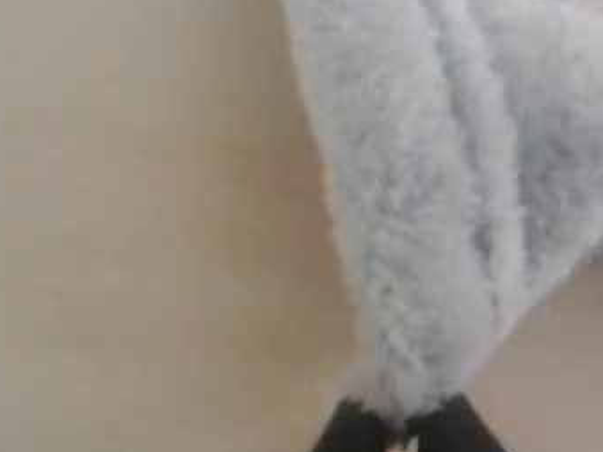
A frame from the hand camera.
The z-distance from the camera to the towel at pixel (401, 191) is 5.4 inches.
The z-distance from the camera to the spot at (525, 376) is 5.7 inches.
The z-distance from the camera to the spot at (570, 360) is 5.8 inches.
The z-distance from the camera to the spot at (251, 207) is 5.4 inches.
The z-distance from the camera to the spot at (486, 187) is 5.6 inches.
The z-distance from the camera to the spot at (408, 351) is 5.1 inches.
